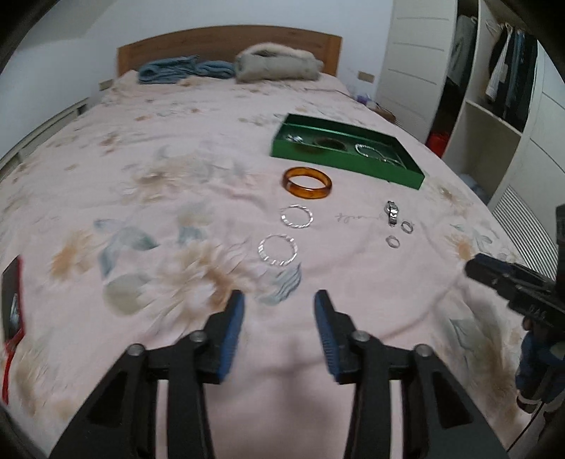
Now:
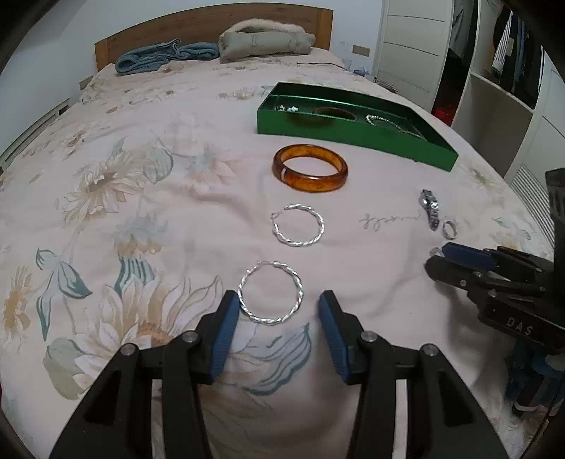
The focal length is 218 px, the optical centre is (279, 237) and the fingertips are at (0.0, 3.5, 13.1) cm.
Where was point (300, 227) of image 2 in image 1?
[297, 217]
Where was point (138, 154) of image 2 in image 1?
[182, 162]
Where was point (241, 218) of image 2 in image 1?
[261, 209]
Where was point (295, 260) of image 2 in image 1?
[293, 234]
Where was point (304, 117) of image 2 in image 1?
[306, 147]
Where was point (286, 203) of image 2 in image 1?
[290, 203]
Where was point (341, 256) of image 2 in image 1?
[321, 234]
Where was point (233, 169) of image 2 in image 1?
[255, 180]
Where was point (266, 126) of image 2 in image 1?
[277, 152]
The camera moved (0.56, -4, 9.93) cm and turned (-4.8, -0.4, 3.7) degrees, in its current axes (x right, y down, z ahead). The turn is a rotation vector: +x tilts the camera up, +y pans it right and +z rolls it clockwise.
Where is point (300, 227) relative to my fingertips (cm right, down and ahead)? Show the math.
Match in image 1: (297, 217)
Lens distortion: small
Corrected for the turn = (297, 217) rotated by (4.8, 0.4, -3.7) degrees = (297, 197)
Disparity in y = 197 − 227 = -30 px
Pixels from centre = 197 − 237 = -40 px
Depth = (focal length × move down − pixels from centre × move ahead) / disparity = (218 × (-4) − (-40) × 9.93) / (-30) = (-872 − (-397.2)) / (-30) = -474.8 / (-30) = 15.8 cm
Right of the camera = (x − centre x) × depth / focal length = (300 − 279) × 15.8 / 218 = 1.5 cm
Down from the camera = (y − centre y) × depth / focal length = (227 − 237) × 15.8 / 218 = -0.7 cm
From the fingertips = (right, down, depth) − fingertips = (1.5, -0.7, 15.8) − (0.0, 3.5, 13.1) = (1.5, -4.2, 2.7) cm
Would closing now pinch that exact spot? no
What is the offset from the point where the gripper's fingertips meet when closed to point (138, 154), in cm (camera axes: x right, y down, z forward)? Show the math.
Match in image 1: (182, 162)
Lens distortion: too large to triangulate
Depth ≈ 22.0 cm
Right of the camera ≈ -18.0 cm
Down from the camera ≈ -10.6 cm
From the fingertips = (right, down, depth) − fingertips = (-18.0, -10.6, 22.0) − (0.0, 3.5, 13.1) = (-18.0, -14.1, 8.9) cm
Would closing now pinch that exact spot? no
